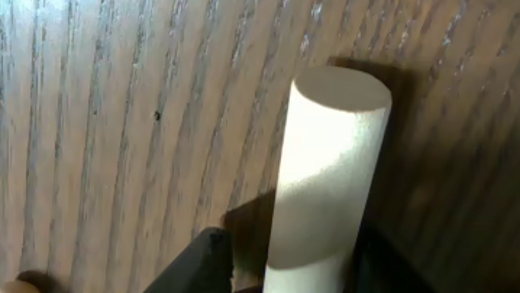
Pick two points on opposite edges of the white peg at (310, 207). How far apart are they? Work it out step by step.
True span ≈ 1.5 cm
Edges: (275, 202), (362, 215)
Apparent span = √((362 − 275)² + (215 − 202)²) = 88 px
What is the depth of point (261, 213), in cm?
9.4
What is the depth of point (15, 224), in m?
0.102
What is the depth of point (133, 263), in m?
0.103
